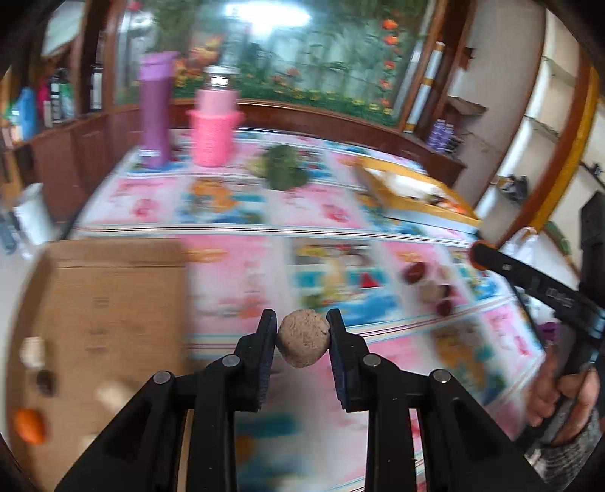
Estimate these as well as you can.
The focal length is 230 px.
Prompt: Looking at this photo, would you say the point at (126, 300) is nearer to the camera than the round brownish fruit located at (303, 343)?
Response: No.

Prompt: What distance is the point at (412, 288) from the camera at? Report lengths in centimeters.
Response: It's about 28.4 centimeters away.

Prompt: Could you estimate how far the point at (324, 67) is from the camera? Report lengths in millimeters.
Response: 1005 millimeters from the camera.

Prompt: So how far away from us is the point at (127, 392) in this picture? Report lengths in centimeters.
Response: The camera is 12.4 centimeters from the point at (127, 392).

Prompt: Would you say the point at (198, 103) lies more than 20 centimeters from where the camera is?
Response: Yes.

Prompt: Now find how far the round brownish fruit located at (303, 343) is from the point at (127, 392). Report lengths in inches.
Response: Straight line: 6.3 inches.

